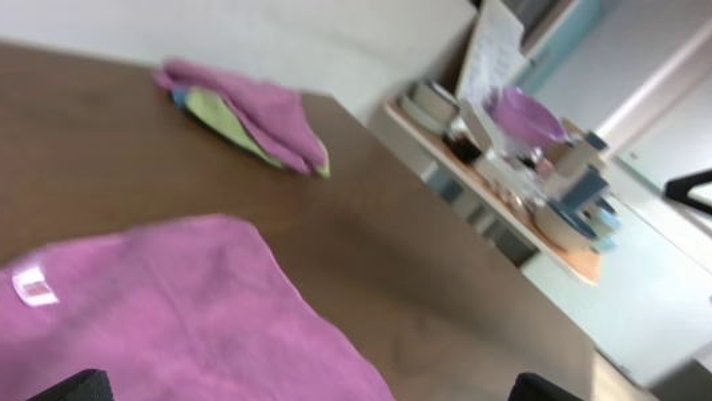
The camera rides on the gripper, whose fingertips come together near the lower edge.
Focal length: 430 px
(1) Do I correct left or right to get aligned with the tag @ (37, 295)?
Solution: Left, no doubt.
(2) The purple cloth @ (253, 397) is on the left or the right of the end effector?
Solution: Hmm, left.
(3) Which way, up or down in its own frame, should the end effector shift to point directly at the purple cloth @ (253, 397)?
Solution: It's down in the gripper's frame.
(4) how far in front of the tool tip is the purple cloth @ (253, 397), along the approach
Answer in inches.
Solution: The purple cloth @ (253, 397): 7 inches.
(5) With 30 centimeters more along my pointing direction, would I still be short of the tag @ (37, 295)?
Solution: nope
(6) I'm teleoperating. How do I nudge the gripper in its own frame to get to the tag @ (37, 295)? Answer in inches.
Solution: Move the gripper 7 inches to the left, 4 inches down and 7 inches forward.
